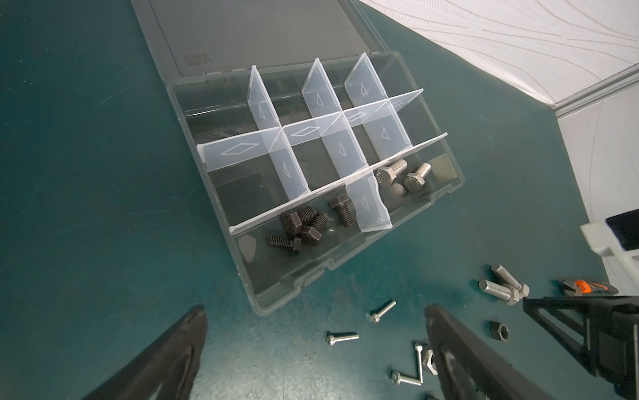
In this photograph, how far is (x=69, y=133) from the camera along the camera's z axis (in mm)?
189

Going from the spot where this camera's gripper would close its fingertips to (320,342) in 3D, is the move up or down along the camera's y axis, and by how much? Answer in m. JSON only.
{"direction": "down", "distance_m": 0.085}

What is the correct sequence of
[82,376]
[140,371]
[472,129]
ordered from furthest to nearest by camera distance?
[472,129]
[82,376]
[140,371]

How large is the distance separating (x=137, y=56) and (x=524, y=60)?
707 mm

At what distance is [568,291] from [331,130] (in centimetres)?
49.2

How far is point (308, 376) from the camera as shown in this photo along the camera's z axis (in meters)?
0.21

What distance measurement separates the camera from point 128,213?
0.19 m

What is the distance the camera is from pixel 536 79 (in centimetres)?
52.9

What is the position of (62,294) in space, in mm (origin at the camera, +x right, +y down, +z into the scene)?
(-185, 69, 163)

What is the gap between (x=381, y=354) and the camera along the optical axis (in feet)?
0.78

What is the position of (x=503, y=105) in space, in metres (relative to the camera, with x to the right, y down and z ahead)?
(0.401, -0.177, 0.478)

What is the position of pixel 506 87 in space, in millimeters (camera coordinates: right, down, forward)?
(430, -226, 504)

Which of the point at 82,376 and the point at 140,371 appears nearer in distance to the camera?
the point at 140,371

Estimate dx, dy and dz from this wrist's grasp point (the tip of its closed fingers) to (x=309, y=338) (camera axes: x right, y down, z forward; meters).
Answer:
(-0.006, 0.080, 0.123)

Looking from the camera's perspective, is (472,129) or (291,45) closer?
(291,45)

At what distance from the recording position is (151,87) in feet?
0.73

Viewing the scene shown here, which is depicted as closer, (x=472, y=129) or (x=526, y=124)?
(x=472, y=129)

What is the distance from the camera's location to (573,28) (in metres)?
0.43

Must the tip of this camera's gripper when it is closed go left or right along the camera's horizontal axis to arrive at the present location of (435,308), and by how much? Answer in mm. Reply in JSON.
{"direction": "right", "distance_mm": 50}

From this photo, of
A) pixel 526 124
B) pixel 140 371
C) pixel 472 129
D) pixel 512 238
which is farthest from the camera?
pixel 526 124

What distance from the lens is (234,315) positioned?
0.652 ft

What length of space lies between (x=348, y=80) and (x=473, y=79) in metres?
0.32

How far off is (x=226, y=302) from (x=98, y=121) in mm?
188

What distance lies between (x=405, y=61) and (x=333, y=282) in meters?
0.37

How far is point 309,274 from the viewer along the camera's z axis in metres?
0.19

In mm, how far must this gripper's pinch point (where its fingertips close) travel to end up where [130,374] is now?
60

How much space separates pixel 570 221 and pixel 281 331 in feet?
2.00
